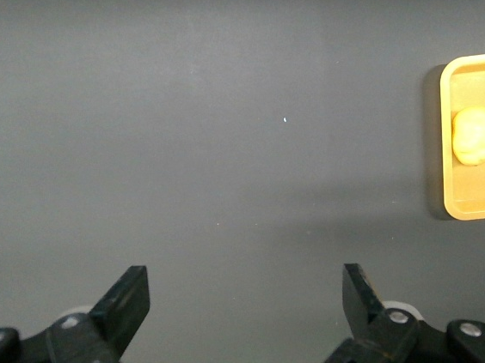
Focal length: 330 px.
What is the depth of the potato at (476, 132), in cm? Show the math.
Actual size: about 9.2 cm
Edges: (476, 105), (476, 165)
Size in the image = 165 - 105 = 60 px
Distance = focal length * actual size / size in the image = 330 * 9.2 / 60 = 50.6 cm
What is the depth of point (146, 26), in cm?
53.7
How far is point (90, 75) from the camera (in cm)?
55.1
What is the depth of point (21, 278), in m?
0.611
